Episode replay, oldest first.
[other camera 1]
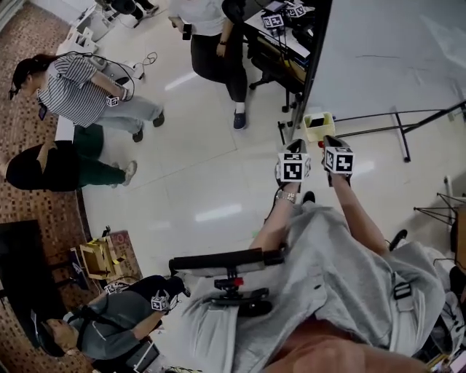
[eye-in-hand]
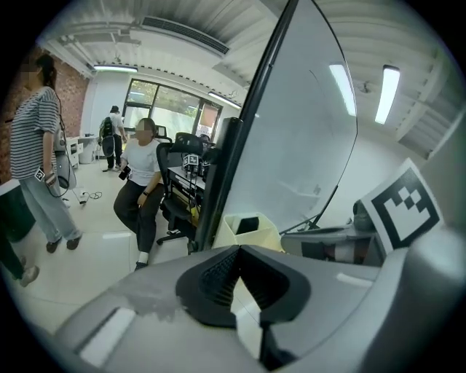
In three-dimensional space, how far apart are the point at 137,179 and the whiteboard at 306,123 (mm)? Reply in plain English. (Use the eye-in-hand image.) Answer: The segment joining the point at 137,179 and the whiteboard at 306,123 has a length of 1312 mm.
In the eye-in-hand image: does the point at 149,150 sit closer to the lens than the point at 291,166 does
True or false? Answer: False.
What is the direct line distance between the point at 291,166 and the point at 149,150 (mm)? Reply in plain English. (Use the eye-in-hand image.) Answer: As the crow flies, the point at 291,166 to the point at 149,150 is 1085 mm.
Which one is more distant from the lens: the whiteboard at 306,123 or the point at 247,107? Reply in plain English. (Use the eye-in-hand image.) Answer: Between the point at 247,107 and the whiteboard at 306,123, the one that lies farther from the camera is the whiteboard at 306,123.
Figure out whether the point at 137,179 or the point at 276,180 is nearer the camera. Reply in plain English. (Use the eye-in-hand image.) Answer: Looking at the point at 276,180 and the point at 137,179, the camera sits closer to the point at 276,180.
